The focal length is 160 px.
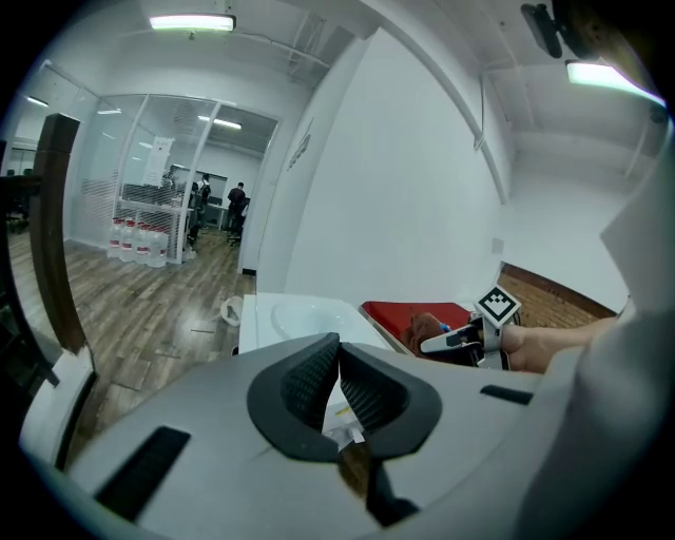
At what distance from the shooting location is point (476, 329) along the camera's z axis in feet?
0.69

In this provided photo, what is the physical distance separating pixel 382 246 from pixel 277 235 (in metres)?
0.56

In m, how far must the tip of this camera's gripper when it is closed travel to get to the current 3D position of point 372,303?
0.67

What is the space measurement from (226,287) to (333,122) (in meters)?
2.01

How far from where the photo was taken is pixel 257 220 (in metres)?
2.04

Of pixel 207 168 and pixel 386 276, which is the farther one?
pixel 207 168

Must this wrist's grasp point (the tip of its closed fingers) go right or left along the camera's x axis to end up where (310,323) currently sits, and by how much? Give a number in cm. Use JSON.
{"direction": "left", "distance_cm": 6.1}

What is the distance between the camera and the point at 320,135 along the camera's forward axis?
20.51 inches

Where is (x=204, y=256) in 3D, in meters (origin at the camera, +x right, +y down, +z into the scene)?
(-2.268, -0.170, 2.231)

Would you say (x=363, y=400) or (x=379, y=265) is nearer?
(x=363, y=400)

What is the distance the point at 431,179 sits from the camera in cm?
70.3

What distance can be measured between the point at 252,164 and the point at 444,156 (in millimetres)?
5123

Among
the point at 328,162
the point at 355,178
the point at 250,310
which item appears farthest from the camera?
the point at 355,178

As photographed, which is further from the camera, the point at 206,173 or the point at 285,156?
the point at 206,173

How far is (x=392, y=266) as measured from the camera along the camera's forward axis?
0.76 meters

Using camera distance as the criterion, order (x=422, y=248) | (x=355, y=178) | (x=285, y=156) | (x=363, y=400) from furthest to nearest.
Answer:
1. (x=285, y=156)
2. (x=422, y=248)
3. (x=355, y=178)
4. (x=363, y=400)

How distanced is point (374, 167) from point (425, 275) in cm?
72.1

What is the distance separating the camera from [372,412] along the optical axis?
6.5 centimetres

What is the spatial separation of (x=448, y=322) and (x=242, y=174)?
5600mm

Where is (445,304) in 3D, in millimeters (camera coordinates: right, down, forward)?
(904, 315, 1170)

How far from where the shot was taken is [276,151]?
1850mm

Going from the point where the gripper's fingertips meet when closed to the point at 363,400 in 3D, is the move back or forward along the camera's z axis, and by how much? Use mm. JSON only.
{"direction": "back", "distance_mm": 37}

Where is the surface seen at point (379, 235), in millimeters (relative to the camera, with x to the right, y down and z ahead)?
(175, -133, 657)

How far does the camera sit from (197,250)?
2349mm

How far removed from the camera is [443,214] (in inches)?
32.87

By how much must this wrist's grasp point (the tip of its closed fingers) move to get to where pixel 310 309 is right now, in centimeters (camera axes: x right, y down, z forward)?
(-6.5, 3.7, 21.6)

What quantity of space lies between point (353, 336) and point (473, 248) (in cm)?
157.2
